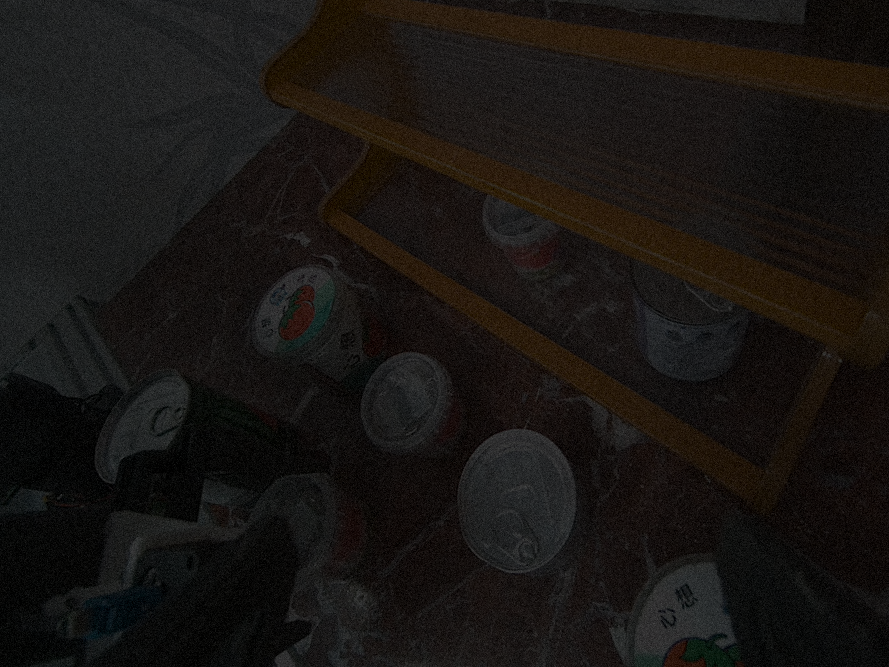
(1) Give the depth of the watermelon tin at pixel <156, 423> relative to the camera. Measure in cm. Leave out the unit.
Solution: 31.7
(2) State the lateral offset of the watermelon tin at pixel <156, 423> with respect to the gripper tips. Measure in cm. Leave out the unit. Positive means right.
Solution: -24.7
